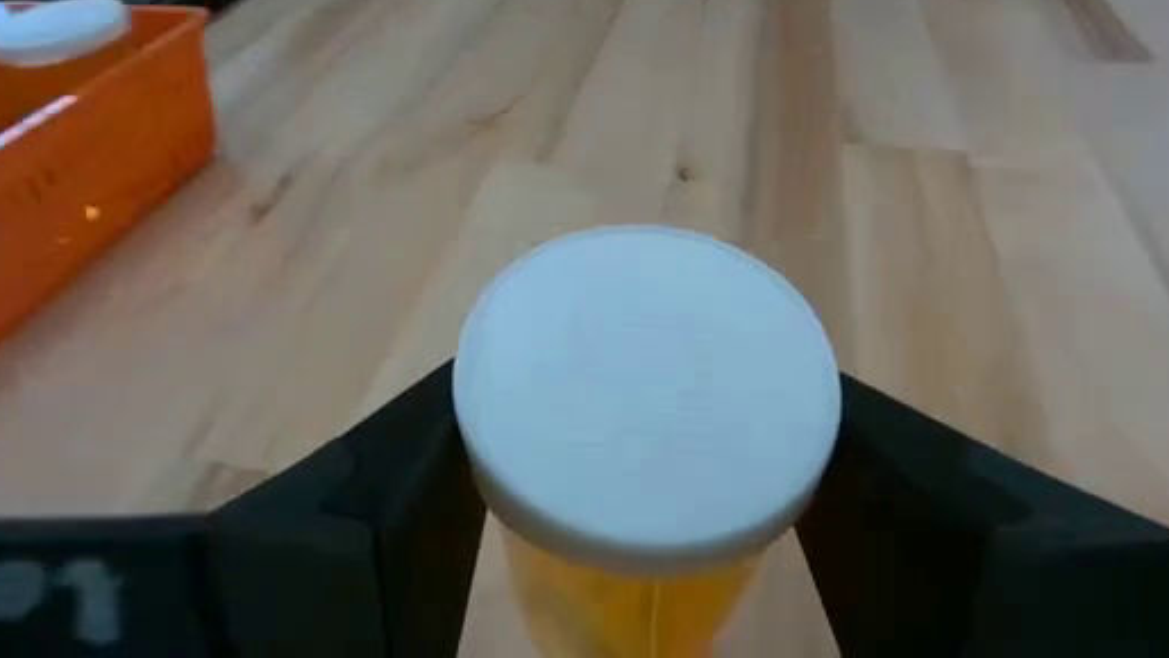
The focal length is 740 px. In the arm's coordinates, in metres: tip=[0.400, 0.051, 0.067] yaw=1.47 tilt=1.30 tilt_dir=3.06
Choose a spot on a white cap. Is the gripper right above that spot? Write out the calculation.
White cap: pixel (650, 407)
Spot straight below the gripper: (640, 387)
Gap right in the picture ≈ 0.000 m
Gap up in the picture ≈ -0.025 m
Picture right, in the arm's axes = (cos(yaw), sin(yaw)) = (cos(1.47), sin(1.47)) = (0.101, 0.995)
Picture up, in the arm's axes = (-sin(yaw), cos(yaw)) = (-0.995, 0.101)
Move = gap right · picture right + gap up · picture up = 0.000 · (0.101, 0.995) + (-0.025) · (-0.995, 0.101) = (0.025, -0.003) m
Goal = tip + move = (0.400, 0.051) + (0.025, -0.003) = (0.425, 0.048) m
Distance to move = √(0.025² + (-0.003)²) = 0.025 m
Lined up (within 0.02 m)? 0.025 ≥ 0.02, so no
